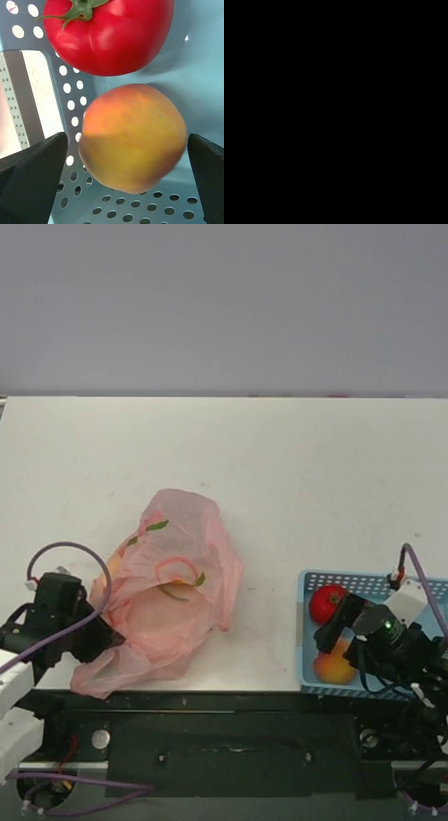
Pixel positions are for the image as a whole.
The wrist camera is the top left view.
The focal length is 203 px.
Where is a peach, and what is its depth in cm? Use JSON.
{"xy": [132, 137], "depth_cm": 12.0}
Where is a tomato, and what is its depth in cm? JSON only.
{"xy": [109, 33], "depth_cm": 11.2}
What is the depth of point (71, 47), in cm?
11.9
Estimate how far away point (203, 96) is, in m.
0.159
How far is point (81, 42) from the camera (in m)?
0.116
